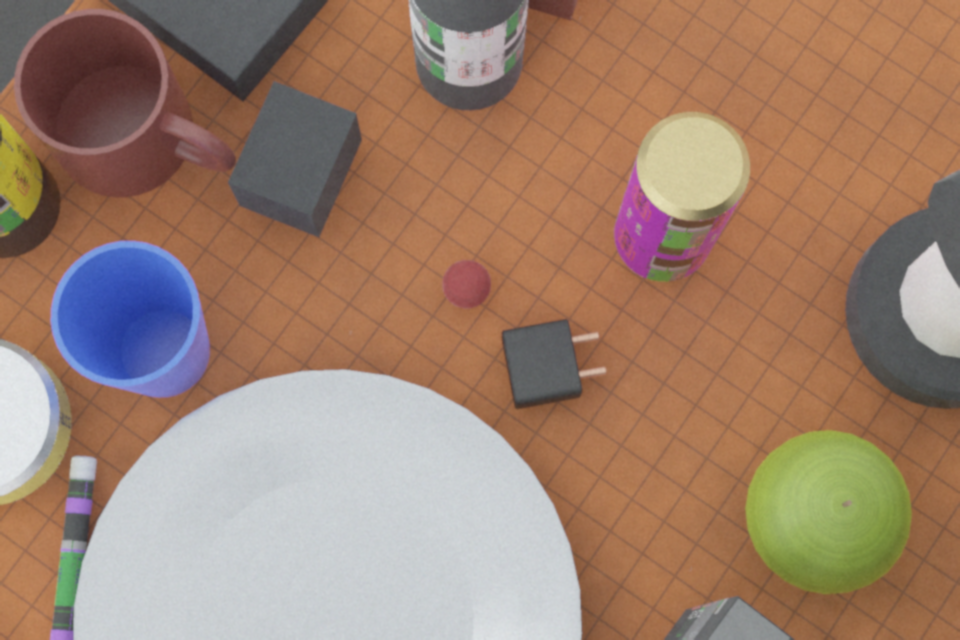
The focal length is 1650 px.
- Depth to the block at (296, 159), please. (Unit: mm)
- about 861 mm
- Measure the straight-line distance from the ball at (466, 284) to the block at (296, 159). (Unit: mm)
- about 110 mm
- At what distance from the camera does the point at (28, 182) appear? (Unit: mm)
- about 839 mm
